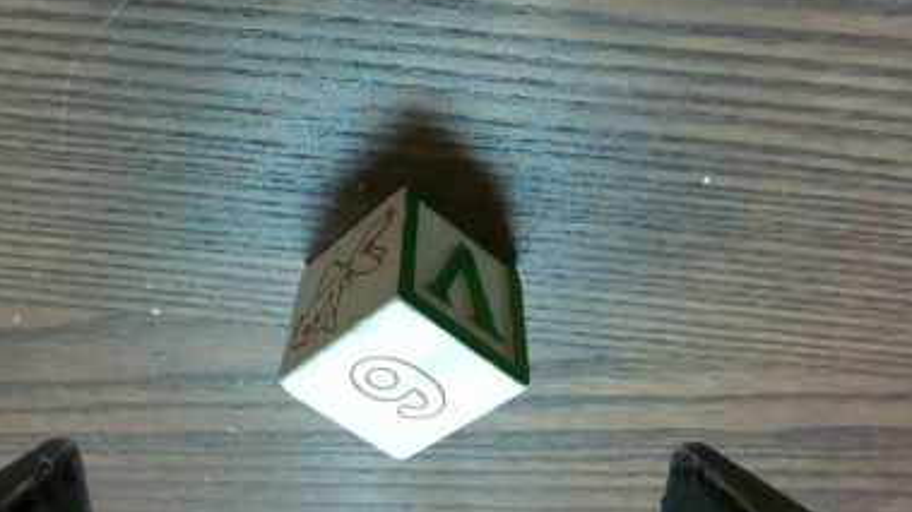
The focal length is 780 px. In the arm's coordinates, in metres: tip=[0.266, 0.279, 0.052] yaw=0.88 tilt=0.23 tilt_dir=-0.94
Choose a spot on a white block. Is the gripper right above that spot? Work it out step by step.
White block: pixel (407, 337)
Spot straight below the gripper: (383, 298)
Offset right in the image ≈ 0.004 m
Offset up in the image ≈ -0.005 m
Image right, in the arm's axes = (cos(yaw), sin(yaw)) = (cos(0.88), sin(0.88)) = (0.637, 0.771)
Image up, in the arm's axes = (-sin(yaw), cos(yaw)) = (-0.771, 0.637)
Move = offset right × image right + offset up × image up = 0.004 × (0.637, 0.771) + (-0.005) × (-0.771, 0.637) = (0.006, 0.000) m
Goal = tip + move = (0.266, 0.279) + (0.006, 0.000) = (0.272, 0.279) m
Length of the move = √(0.006² + 0.000²) = 0.006 m
Lined up (within 0.02 m)? 0.006 < 0.02, so yes
